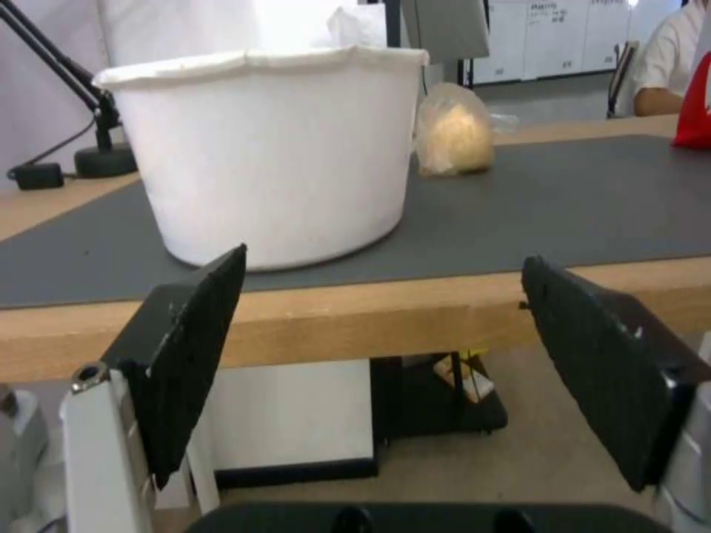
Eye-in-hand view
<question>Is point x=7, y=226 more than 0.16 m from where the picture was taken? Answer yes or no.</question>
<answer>Yes</answer>
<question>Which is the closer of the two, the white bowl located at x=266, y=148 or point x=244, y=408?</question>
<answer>The white bowl located at x=266, y=148 is nearer the lens.</answer>
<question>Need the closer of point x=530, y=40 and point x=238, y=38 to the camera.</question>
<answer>Looks like point x=238, y=38.</answer>
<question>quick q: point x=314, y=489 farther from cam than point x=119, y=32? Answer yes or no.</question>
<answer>Yes</answer>
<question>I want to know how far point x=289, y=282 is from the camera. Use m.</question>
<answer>Its depth is about 0.219 m.</answer>
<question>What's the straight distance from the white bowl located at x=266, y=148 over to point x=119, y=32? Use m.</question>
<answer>Around 0.797 m, point to point.</answer>
